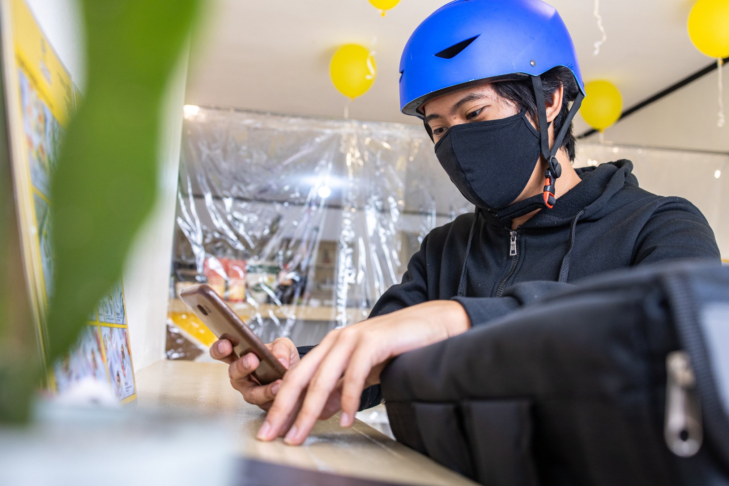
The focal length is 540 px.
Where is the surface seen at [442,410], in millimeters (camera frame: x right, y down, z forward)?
(55, 118, 380)

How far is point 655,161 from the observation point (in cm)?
326

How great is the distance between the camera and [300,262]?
2908 millimetres

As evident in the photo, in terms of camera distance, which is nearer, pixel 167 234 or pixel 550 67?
pixel 550 67

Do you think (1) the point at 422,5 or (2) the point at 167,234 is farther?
(1) the point at 422,5

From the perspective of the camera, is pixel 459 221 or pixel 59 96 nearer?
pixel 59 96

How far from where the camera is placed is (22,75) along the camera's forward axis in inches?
13.5

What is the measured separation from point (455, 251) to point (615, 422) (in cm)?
100

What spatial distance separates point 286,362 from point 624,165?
784 mm

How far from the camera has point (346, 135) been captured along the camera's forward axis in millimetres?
2912

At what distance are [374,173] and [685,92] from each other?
2156mm

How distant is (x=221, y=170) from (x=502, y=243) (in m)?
2.06

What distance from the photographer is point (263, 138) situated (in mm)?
2904

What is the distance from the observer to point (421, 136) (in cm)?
294

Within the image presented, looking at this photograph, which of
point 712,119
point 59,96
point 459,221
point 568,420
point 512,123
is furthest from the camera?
point 712,119

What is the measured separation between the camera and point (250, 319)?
287 cm

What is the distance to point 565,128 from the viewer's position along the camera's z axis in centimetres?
109

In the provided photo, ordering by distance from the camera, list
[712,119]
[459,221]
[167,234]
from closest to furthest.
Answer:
[459,221]
[167,234]
[712,119]

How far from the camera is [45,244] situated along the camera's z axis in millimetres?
221

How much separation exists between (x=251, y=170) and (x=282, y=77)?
97 centimetres

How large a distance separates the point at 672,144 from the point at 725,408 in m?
4.02

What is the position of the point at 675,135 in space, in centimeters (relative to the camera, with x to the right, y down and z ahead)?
(208, -72, 360)

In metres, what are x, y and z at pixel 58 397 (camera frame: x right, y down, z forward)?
(-0.14, 0.07, 0.24)
